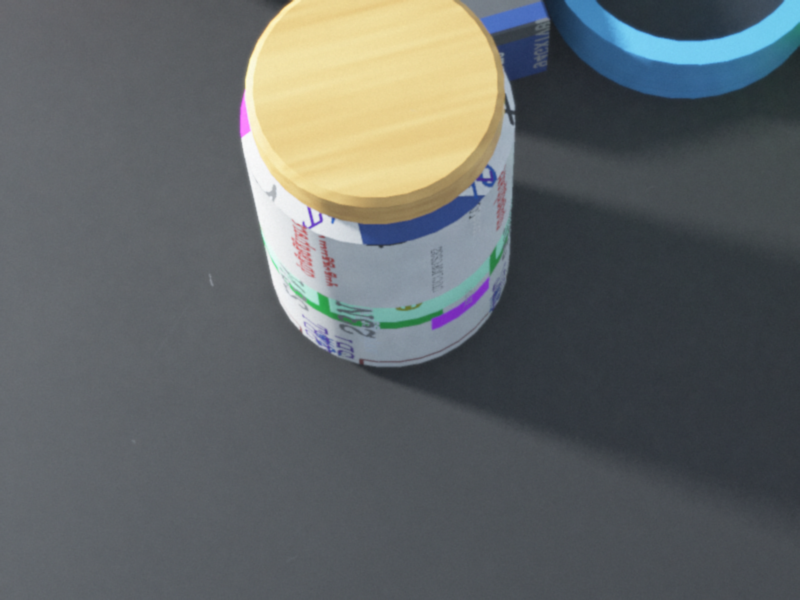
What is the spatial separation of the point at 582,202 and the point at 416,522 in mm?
116

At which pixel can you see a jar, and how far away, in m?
(382, 173), 0.577 m

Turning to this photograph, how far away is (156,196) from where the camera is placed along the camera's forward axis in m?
0.713

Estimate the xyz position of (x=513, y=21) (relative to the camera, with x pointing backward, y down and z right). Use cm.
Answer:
(-69.1, -8.6, 3.5)

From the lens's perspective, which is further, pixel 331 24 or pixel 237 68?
pixel 237 68

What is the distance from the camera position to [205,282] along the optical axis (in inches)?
27.63

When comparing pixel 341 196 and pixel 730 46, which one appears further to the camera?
pixel 730 46

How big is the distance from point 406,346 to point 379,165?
10.2 cm

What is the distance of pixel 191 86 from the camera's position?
726mm

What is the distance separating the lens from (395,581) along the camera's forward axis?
666 millimetres

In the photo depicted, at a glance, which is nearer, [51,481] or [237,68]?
[51,481]

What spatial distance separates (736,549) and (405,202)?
6.55 inches

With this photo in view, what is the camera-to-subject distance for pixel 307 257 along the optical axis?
61.6 cm

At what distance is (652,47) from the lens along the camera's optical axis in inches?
27.55

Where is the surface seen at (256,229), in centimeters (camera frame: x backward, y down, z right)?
(-70.8, -2.2, -4.5)

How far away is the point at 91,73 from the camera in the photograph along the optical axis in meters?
0.729

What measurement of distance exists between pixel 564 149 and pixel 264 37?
151 mm

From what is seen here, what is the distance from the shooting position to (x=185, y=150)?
2.356 feet
